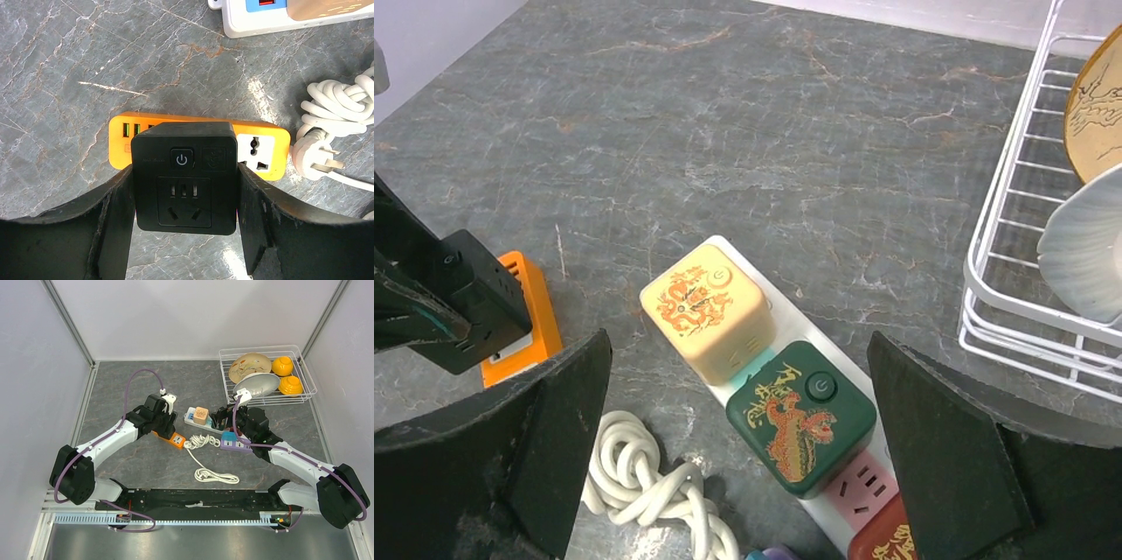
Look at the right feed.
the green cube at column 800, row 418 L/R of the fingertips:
right
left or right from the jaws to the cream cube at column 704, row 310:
left
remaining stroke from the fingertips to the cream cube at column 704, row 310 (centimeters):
7.0
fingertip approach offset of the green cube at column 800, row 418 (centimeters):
0.8
